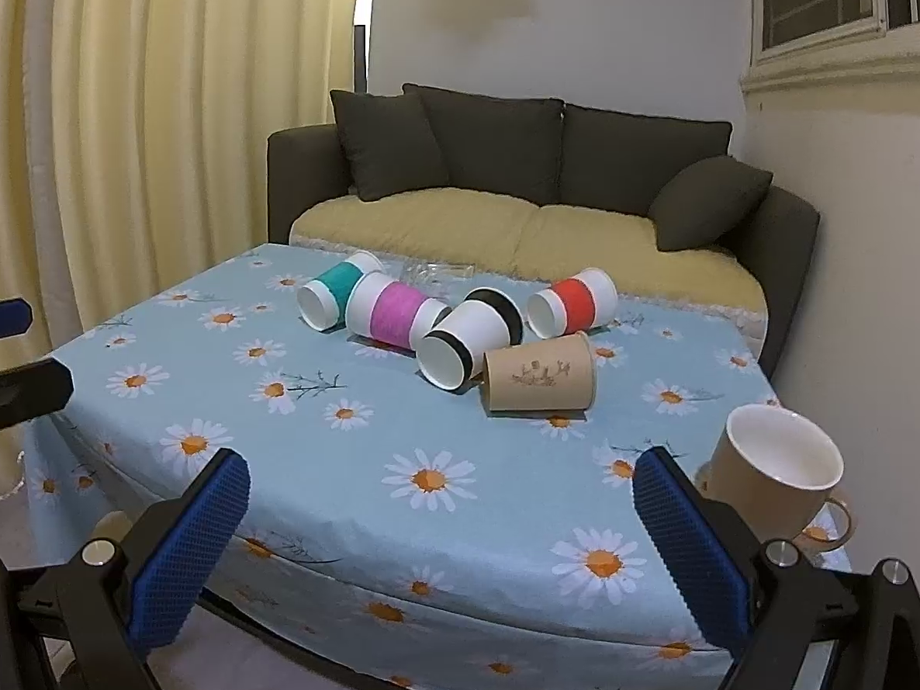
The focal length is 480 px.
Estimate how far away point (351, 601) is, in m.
0.300
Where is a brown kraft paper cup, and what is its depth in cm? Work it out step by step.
Location: (538, 384)
Edge pixels: (481, 389), (595, 372)
Apparent size = √((595 − 481)² + (389 − 372)²) = 115 px
True size ≈ 9.5 cm
Distance from the camera = focal length × true size / apparent size = 480 × 9.5 / 115 = 39.7 cm
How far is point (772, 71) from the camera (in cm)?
96.5
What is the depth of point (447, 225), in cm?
110.5
